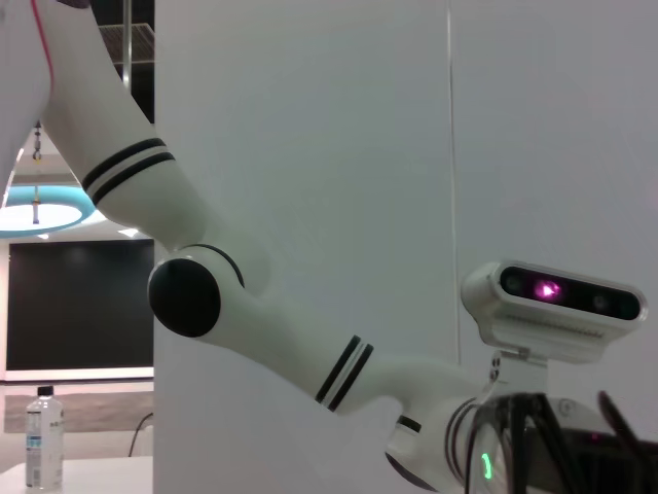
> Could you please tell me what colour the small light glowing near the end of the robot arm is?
The small light near the end of the arm is glowing green.
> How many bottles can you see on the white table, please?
Just one bottle.
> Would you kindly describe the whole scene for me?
A white robot arm with black stripes and a black joint cap stretches across the view in front of a plain, pale wall. A camera-like device with a pinkish-purple glow is mounted near its end, with some blurry dark shapes in the lower right corner. On the left, the view opens onto a room with a large dark panel, a round blue-rimmed ceiling light and a white table.
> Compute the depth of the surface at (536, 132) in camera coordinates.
It's roughly 81.4 cm from the lens.
